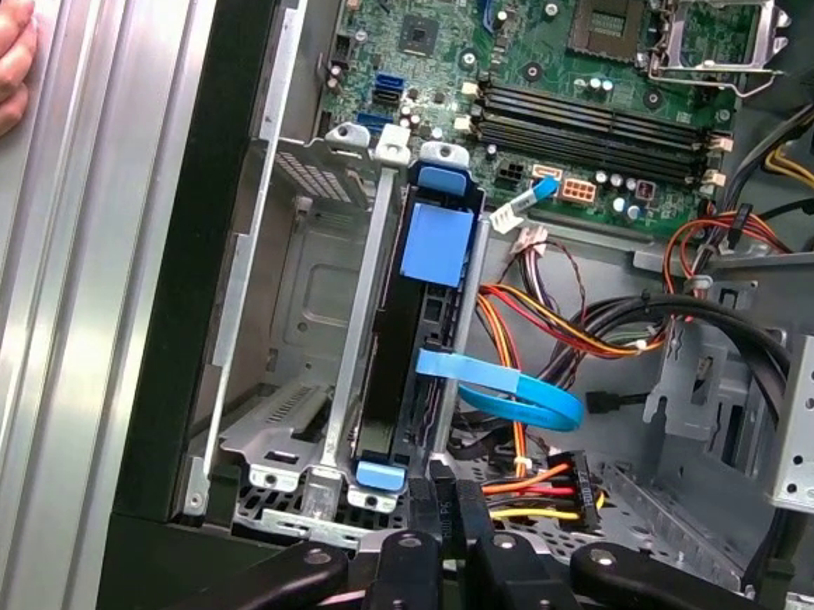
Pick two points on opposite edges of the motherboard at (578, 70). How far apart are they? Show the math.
True span ~ 24.2 cm
Edges: (338, 33), (737, 96)
Span in pixels = sqrt((737 - 338)**2 + (96 - 33)**2) = 404 px
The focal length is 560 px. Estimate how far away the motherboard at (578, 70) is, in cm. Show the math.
Depth = focal length * true span / span in pixels = 560 * 24.2 / 404 = 33.5 cm
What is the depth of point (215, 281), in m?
0.177
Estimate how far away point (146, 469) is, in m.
0.177
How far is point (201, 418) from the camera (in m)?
0.182
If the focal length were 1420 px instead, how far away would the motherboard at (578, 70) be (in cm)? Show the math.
Depth = focal length * true span / span in pixels = 1420 * 24.2 / 404 = 85.1 cm
